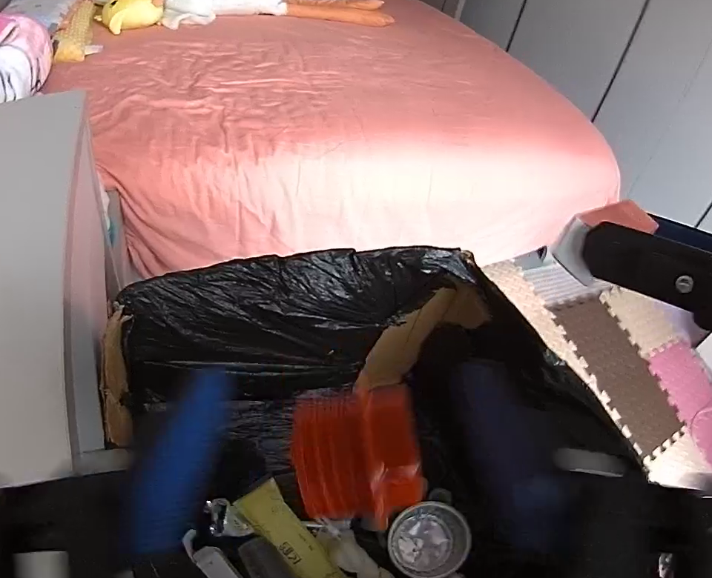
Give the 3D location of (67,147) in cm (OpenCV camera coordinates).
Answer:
(-21.4, -10.3, 27.8)

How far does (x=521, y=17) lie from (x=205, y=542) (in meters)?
2.709

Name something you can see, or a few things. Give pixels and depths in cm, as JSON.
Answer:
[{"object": "bin", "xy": [167, 300], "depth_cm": 33.2}]

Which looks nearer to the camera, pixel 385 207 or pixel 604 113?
pixel 385 207

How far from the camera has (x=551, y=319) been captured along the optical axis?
134.7cm

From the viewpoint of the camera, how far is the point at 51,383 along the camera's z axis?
0.171m

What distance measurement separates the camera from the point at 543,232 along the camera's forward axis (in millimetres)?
1326

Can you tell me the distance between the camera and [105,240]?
1.475 feet

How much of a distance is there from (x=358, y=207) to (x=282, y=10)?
94.6 centimetres

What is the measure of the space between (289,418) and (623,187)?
2004mm

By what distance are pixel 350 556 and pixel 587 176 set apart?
4.047ft

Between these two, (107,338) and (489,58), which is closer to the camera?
(107,338)

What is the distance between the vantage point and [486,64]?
1.426 m

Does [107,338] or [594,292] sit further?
[594,292]

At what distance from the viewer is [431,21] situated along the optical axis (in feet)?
5.490

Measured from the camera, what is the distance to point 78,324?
228mm

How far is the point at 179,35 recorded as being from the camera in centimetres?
114.3

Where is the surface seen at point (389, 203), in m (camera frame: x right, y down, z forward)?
(0.074, -0.190, 1.004)
